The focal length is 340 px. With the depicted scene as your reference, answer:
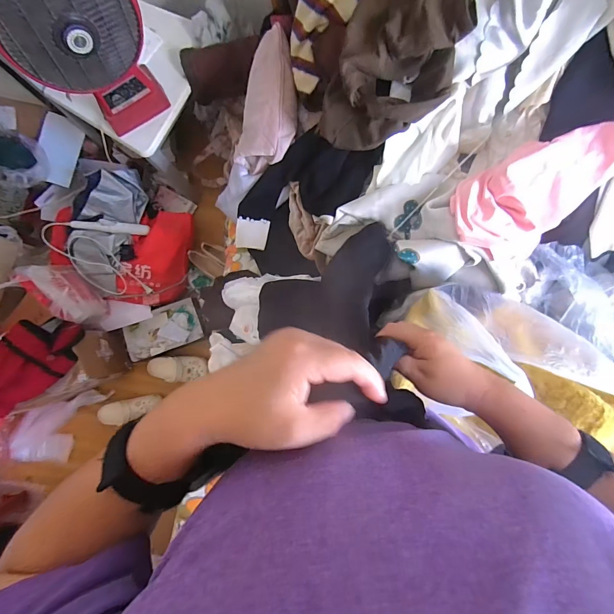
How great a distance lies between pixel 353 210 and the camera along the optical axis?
0.736 m

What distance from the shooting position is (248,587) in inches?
6.04

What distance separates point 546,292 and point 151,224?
4.026 feet

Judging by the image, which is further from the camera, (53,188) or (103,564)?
(53,188)

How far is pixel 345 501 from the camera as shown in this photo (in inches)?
7.37

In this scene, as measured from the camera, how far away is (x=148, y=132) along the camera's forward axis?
95.2 centimetres

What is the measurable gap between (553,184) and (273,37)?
672mm

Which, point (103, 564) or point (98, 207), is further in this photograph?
point (98, 207)

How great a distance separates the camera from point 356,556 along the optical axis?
0.161 m

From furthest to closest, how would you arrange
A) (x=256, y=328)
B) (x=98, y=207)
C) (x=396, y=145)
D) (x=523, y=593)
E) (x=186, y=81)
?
1. (x=98, y=207)
2. (x=186, y=81)
3. (x=256, y=328)
4. (x=396, y=145)
5. (x=523, y=593)

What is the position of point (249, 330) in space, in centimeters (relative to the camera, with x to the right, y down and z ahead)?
(-13.6, 5.6, 80.6)

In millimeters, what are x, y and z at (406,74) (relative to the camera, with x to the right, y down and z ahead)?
(193, -450, 658)

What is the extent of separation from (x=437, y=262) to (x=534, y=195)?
208mm

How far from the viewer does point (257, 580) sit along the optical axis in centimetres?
15.5

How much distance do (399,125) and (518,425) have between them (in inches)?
22.70

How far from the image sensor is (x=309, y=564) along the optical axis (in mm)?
159

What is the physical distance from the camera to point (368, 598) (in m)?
0.146

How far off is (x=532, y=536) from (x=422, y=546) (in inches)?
2.30

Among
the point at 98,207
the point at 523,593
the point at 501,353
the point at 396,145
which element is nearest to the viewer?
the point at 523,593

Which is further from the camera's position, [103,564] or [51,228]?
[51,228]

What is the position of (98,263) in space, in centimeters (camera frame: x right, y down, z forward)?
(-71.7, -14.8, 117.1)

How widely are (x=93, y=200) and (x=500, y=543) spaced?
1337 mm

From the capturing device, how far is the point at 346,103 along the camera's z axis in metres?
0.671
